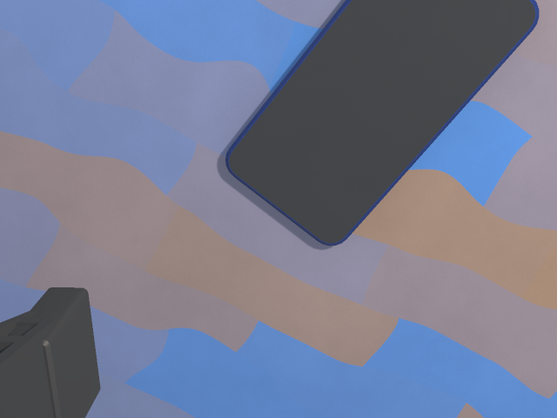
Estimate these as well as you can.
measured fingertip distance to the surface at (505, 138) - 0.238 metres
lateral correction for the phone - right 0.013 metres
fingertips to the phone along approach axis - 0.218 metres
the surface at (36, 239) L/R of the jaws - left
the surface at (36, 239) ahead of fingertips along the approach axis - 0.229 metres
